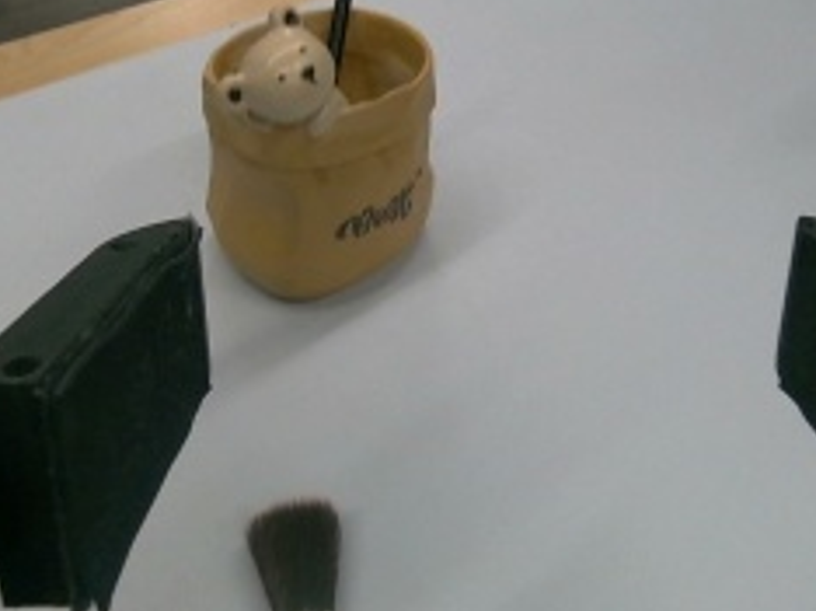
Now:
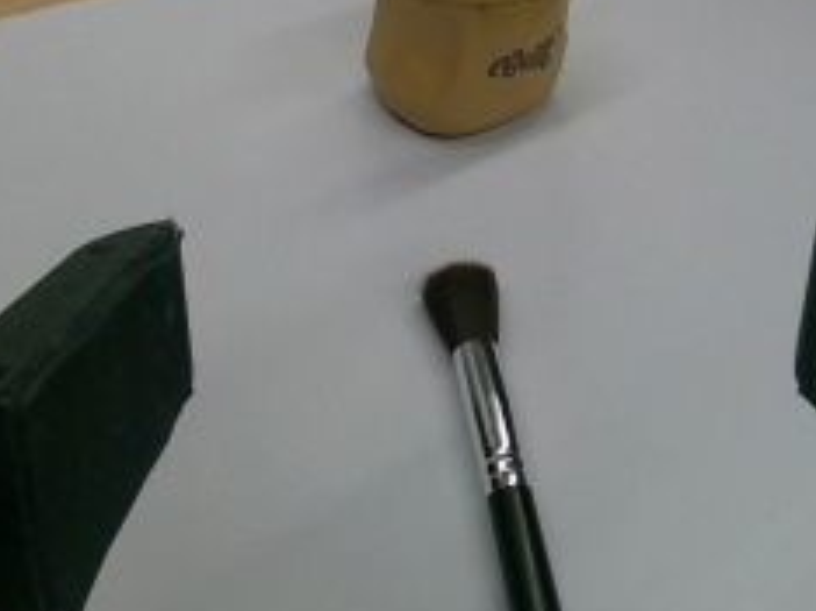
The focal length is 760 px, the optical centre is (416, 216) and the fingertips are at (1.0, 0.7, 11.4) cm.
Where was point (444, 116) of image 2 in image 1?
[295, 281]
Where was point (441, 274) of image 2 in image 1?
[265, 518]
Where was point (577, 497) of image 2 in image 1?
out of view
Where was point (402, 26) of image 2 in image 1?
[237, 188]
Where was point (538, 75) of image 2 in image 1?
[399, 225]
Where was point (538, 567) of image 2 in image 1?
out of view
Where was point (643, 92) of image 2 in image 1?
[525, 220]
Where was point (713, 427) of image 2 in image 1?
out of view
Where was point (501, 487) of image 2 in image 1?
out of view
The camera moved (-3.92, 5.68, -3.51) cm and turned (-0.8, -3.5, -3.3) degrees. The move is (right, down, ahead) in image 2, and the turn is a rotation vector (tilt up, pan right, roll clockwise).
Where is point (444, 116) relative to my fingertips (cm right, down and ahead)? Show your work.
In image 1: (295, 281)
Lens distortion: small
Without the rotation = (295, 281) rotated by (0.8, 3.5, 3.3) degrees = (339, 264)
Disparity in y = 264 - 116 = 148 px
Pixels from centre = 264 - 216 = 48 px
Depth = (focal length * move down - pixels from centre * move ahead) / disparity = (760 * 5.68 - 48 * (-3.51)) / 148 = (4316.8 - (-168.48)) / 148 = 4485.28 / 148 = 30.3 cm
Right of the camera = (x - centre x) * depth / focal length = (444 - 416) * 30.3 / 760 = 1.1 cm
Down from the camera = (y - centre y) * depth / focal length = (116 - 216) * 30.3 / 760 = -4.0 cm
Offset = (right, down, depth) - fingertips = (1.1, -4.0, 30.3) - (1.0, 0.7, 11.4) = (0.1, -4.7, 18.9) cm
Would the fingertips close on that exact spot? no
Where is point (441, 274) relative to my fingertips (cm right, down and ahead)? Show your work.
In image 1: (265, 518)
Lens distortion: small
Without the rotation = (265, 518) rotated by (0.8, 3.5, 3.3) degrees = (297, 495)
Disparity in y = 495 - 274 = 221 px
Pixels from centre = 495 - 216 = 279 px
Depth = (focal length * move down - pixels from centre * move ahead) / disparity = (760 * 5.68 - 279 * (-3.51)) / 221 = (4316.8 - (-979.29)) / 221 = 5296.09 / 221 = 24.0 cm
Right of the camera = (x - centre x) * depth / focal length = (441 - 416) * 24.0 / 760 = 0.8 cm
Down from the camera = (y - centre y) * depth / focal length = (274 - 216) * 24.0 / 760 = 1.8 cm
Offset = (right, down, depth) - fingertips = (0.8, 1.8, 24.0) - (1.0, 0.7, 11.4) = (-0.2, 1.1, 12.6) cm
Would the fingertips close on that exact spot? no
